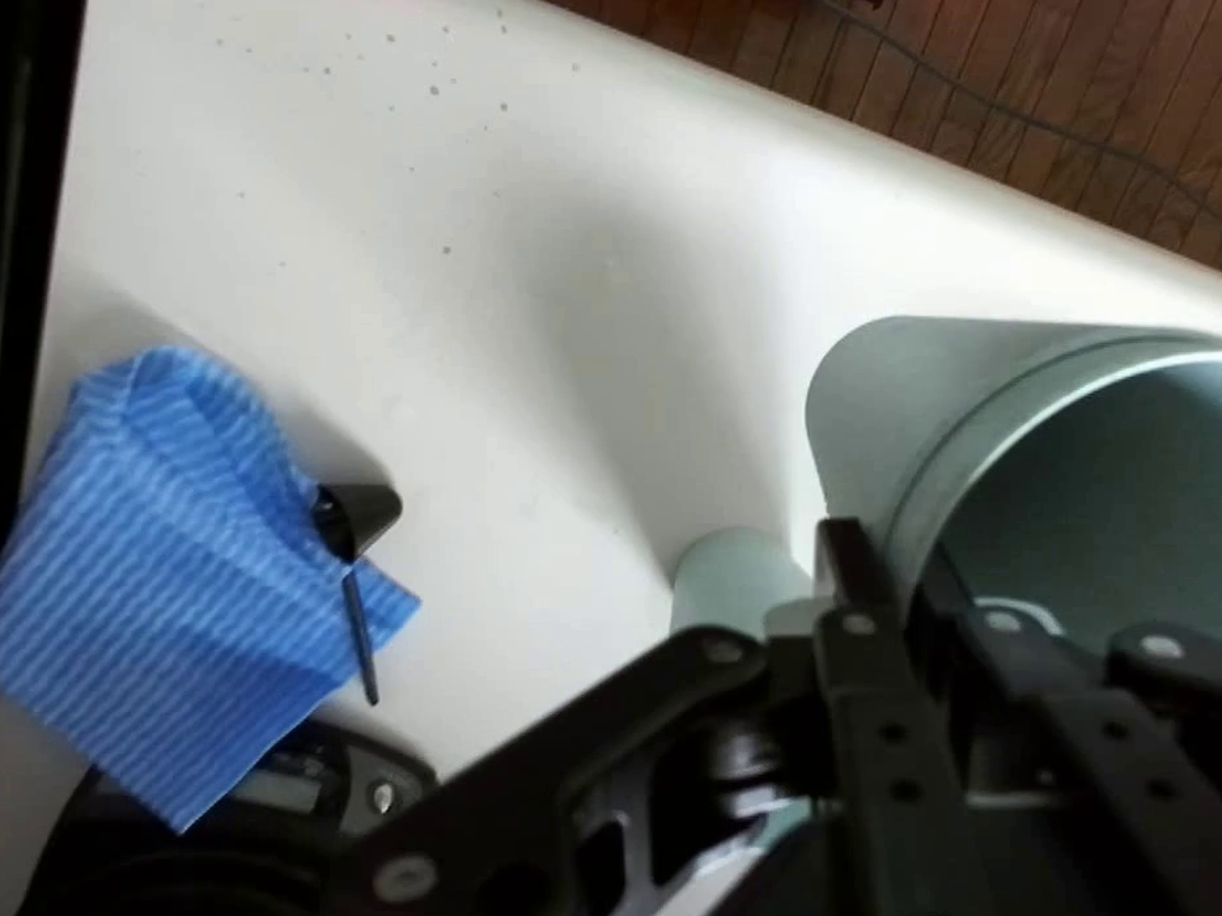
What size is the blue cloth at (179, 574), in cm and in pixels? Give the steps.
Physical span: about 15.8 cm
Edge pixels: (57, 730), (285, 441)
Apparent span = sqrt((285 - 57)^2 + (730 - 441)^2) = 368 px
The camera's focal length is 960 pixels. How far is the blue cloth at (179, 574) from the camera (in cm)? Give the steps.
Distance from the camera = focal length * physical span / apparent span = 960 * 15.8 / 368 = 41.2 cm
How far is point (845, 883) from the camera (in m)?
0.082
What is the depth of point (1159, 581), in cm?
21.3
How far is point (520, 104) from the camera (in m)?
0.358
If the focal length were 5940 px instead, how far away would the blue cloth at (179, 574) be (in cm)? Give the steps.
Distance from the camera = focal length * physical span / apparent span = 5940 * 15.8 / 368 = 255.0 cm
